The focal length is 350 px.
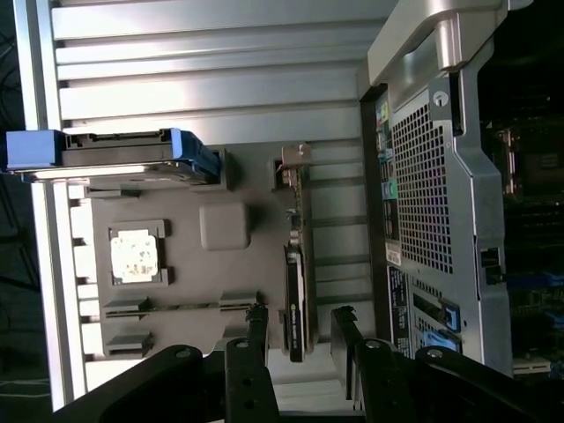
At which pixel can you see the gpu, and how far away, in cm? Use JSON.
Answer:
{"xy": [297, 281], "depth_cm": 27.2}

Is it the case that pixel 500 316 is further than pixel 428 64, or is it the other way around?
pixel 428 64

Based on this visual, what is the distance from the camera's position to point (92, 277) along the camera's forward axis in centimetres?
35.4

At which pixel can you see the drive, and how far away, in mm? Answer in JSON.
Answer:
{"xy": [115, 154], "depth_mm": 194}

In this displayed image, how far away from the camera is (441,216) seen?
221 mm

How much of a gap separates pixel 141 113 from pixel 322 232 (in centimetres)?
22.0

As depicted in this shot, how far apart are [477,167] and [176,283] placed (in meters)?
0.279

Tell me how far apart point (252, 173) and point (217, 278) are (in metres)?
0.110

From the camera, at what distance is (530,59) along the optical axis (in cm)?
32.5

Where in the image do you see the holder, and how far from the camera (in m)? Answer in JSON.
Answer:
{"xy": [186, 274], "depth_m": 0.346}

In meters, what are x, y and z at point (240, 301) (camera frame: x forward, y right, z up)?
(0.325, -0.038, -0.080)

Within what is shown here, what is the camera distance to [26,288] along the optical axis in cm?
119.6

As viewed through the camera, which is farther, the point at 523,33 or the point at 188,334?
the point at 188,334

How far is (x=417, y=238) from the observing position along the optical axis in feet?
0.866

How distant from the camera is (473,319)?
19.3 centimetres

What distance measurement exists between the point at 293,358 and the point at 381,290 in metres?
0.116

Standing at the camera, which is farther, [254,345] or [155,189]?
[155,189]

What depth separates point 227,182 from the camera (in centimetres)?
31.2

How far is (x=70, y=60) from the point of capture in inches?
13.73

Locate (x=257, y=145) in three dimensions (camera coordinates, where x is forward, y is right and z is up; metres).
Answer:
(0.346, -0.023, 0.070)

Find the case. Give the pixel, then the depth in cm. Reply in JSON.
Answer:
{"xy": [432, 203], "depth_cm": 23.5}
